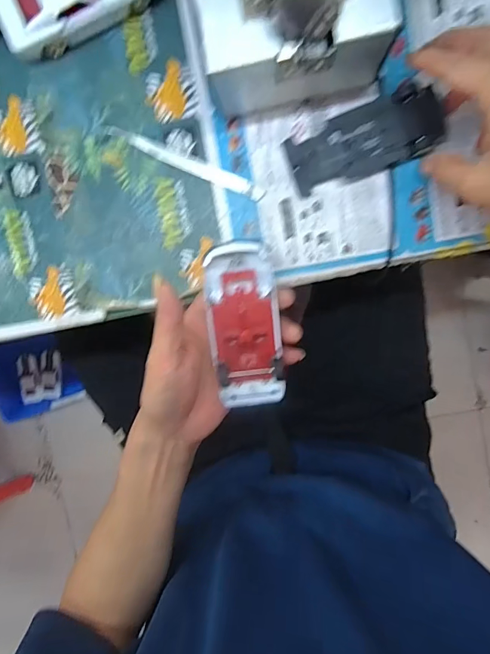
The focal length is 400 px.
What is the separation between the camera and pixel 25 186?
0.354 metres

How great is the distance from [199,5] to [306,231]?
0.171 meters

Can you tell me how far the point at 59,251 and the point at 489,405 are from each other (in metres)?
1.142

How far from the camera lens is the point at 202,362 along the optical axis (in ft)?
1.063

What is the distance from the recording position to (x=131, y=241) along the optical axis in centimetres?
35.0

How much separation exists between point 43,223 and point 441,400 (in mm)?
1102

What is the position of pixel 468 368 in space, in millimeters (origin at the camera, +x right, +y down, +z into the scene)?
(610, 113, 1098)

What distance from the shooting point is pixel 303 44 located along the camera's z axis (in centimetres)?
25.3

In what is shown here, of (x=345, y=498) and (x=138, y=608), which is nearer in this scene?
(x=138, y=608)

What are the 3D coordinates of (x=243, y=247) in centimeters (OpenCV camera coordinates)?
(-0.1, -5.9, 29.8)

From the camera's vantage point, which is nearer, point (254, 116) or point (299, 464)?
point (254, 116)

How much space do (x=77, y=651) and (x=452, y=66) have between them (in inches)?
19.70

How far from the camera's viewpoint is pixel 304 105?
32.8cm

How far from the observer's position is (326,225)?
0.340 m

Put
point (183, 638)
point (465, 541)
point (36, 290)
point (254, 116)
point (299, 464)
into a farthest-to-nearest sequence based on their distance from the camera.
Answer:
point (465, 541) → point (299, 464) → point (36, 290) → point (254, 116) → point (183, 638)

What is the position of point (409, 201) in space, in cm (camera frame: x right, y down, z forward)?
(13.5, -10.3, 33.1)

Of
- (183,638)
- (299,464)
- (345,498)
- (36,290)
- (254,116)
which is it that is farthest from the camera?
(299,464)

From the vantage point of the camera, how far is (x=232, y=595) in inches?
12.49

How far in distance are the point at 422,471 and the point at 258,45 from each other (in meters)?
0.463

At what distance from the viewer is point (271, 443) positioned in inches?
19.04

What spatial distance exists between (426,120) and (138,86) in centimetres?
23.3

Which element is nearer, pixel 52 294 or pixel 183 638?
pixel 183 638

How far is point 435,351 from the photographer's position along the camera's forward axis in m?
1.117
